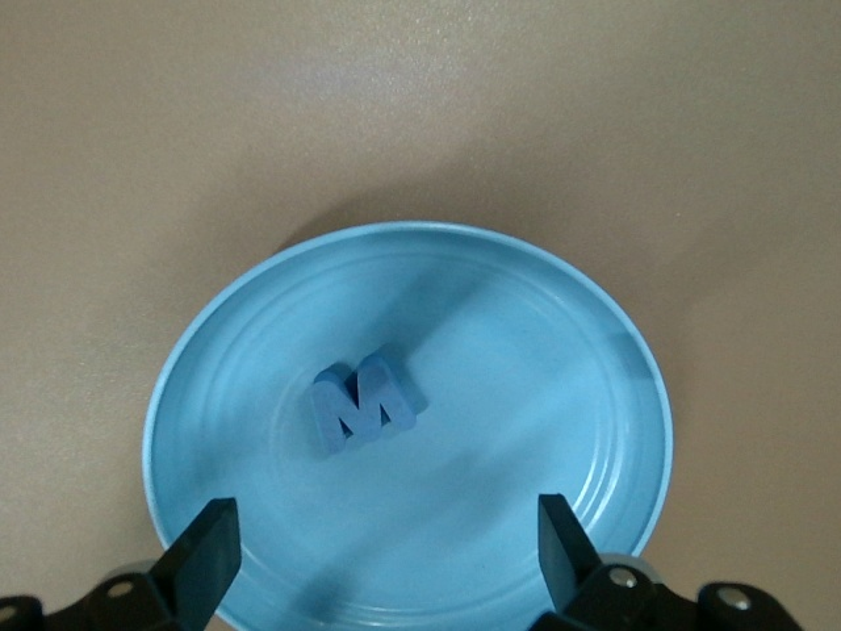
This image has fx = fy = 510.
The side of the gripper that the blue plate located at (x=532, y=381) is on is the right.
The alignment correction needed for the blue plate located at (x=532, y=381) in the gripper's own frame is 0.055 meters to the right and 0.029 meters up.
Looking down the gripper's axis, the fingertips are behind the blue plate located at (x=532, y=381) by 0.044 meters.
